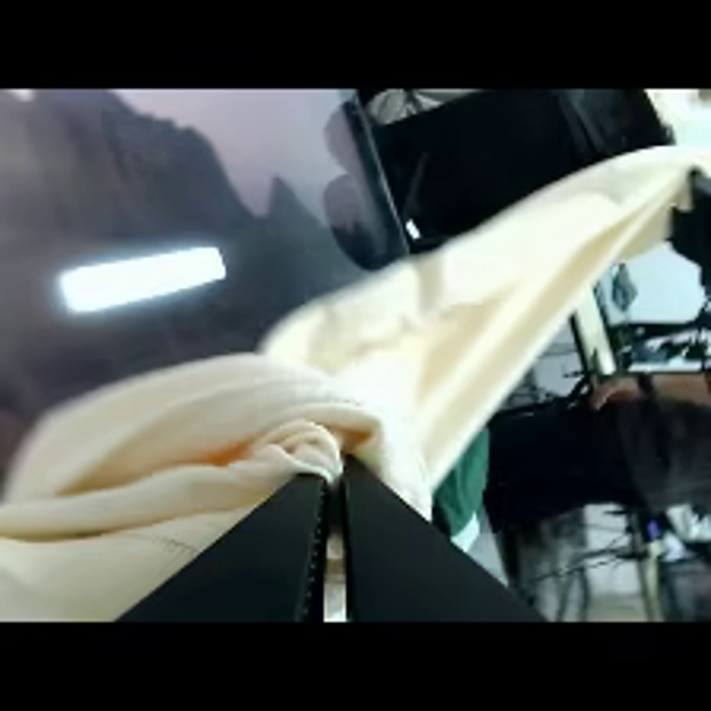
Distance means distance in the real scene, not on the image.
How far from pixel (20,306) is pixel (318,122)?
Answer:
approximately 63.0 centimetres
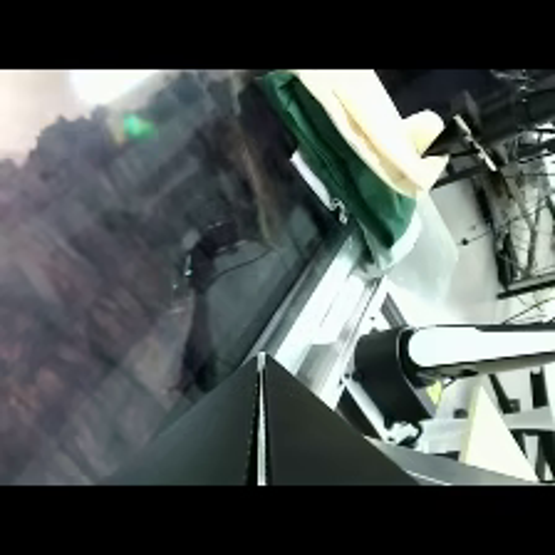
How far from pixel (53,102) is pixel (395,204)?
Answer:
approximately 54.7 centimetres
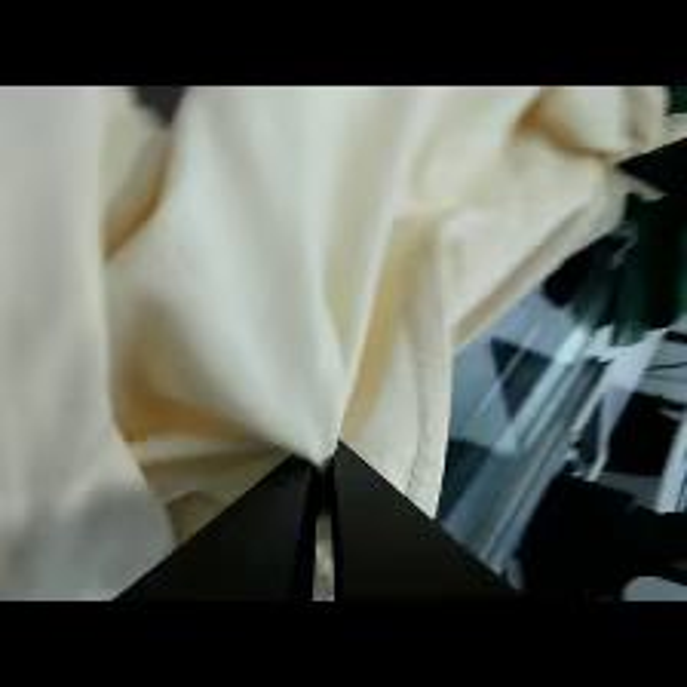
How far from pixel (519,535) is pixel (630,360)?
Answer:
approximately 29.7 centimetres
